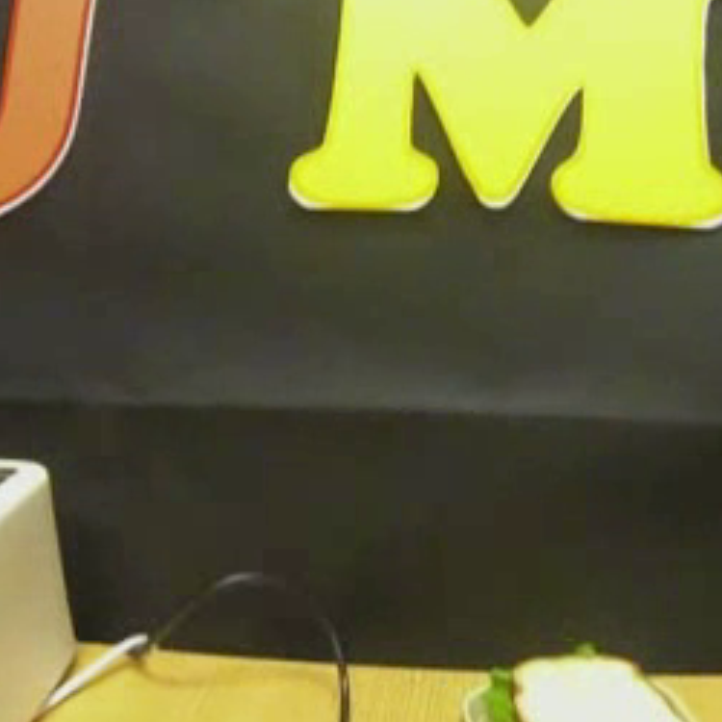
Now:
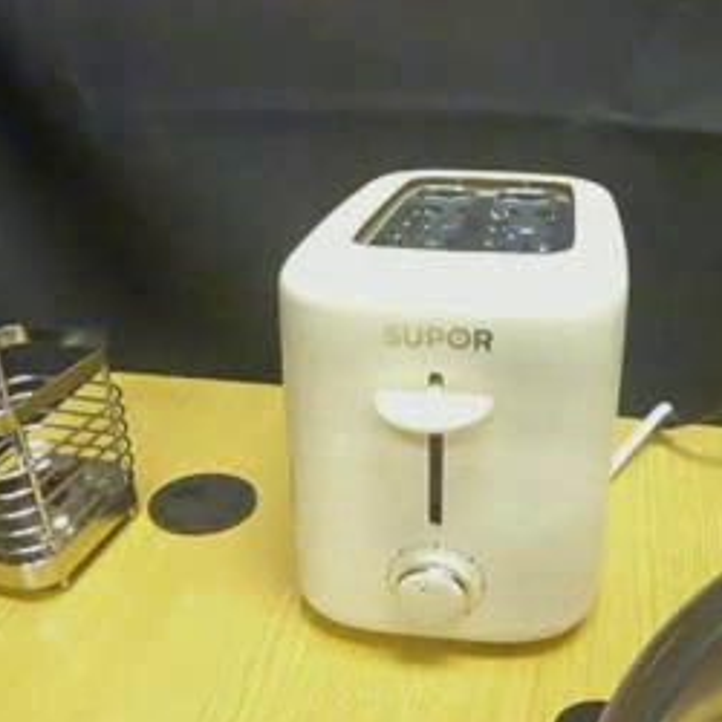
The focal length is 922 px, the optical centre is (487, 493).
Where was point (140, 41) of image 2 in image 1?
out of view
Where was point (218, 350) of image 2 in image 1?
out of view
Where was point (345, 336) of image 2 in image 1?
out of view
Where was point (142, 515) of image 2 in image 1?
out of view
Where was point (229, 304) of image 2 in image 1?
out of view
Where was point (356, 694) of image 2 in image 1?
out of view
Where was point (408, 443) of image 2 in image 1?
out of view
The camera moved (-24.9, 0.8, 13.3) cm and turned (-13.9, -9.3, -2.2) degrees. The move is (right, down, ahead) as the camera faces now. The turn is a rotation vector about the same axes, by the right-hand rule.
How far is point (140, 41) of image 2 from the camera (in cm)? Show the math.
Match in image 1: out of view, so can't triangulate
Estimated depth ≈ 49.0 cm
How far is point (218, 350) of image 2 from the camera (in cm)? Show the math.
Match in image 1: out of view, so can't triangulate
Estimated depth ≈ 60.4 cm
